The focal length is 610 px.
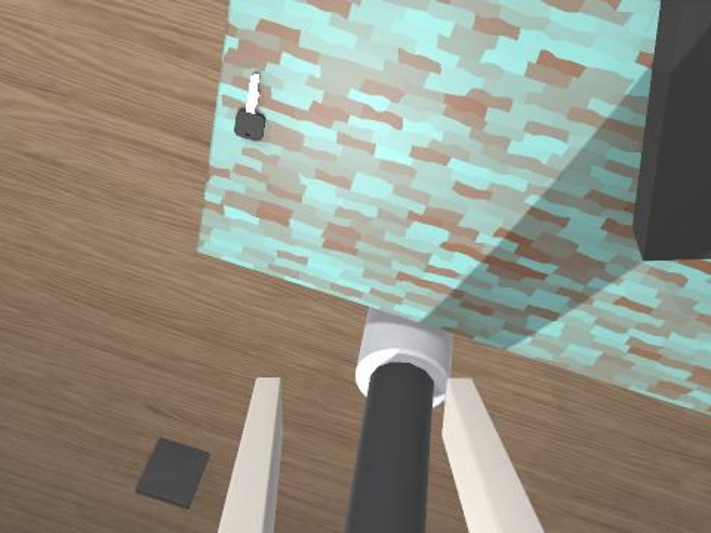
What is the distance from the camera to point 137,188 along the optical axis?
1.472 metres

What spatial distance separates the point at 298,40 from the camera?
1.331 ft

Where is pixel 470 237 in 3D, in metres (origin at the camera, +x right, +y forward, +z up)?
(0.090, 0.484, 0.023)

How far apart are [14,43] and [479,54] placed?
1.252m

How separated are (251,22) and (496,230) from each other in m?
0.236

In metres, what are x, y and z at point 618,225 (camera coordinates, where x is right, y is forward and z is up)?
(0.193, 0.458, 0.030)

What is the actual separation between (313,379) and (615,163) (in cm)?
148.6

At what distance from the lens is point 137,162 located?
1422 millimetres

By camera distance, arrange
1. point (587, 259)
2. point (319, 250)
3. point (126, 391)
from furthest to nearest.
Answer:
point (126, 391) > point (319, 250) > point (587, 259)

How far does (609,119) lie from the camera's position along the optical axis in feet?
1.340

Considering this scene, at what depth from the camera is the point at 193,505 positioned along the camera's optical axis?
2.447 meters

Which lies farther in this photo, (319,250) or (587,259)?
(319,250)

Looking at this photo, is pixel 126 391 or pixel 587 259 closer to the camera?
pixel 587 259

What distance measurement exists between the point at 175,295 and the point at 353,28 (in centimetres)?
140.8

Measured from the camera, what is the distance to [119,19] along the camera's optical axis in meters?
1.209

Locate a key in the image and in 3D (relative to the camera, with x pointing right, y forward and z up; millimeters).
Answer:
(251, 114), at (-77, 441, 111)

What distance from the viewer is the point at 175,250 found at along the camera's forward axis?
1582 mm

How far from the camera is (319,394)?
186.2 cm
